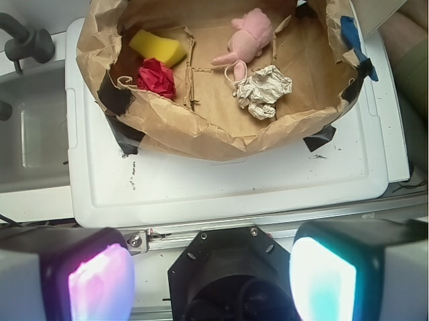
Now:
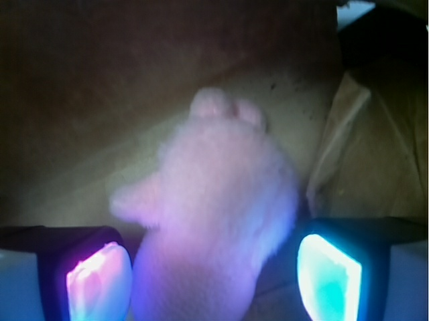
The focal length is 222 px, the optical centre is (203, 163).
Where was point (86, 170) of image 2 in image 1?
[210, 22]
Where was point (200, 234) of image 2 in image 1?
[250, 27]
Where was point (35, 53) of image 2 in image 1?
out of view
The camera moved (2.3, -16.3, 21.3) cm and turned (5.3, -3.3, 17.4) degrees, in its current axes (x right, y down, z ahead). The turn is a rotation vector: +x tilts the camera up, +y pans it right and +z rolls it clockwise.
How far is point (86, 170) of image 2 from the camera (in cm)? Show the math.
In image 1: (210, 22)
Lens distortion: too large to triangulate
Estimated depth: about 9.3 cm
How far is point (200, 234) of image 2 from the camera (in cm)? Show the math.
In image 1: (250, 27)
Lens distortion: too large to triangulate
Estimated depth: about 5.0 cm
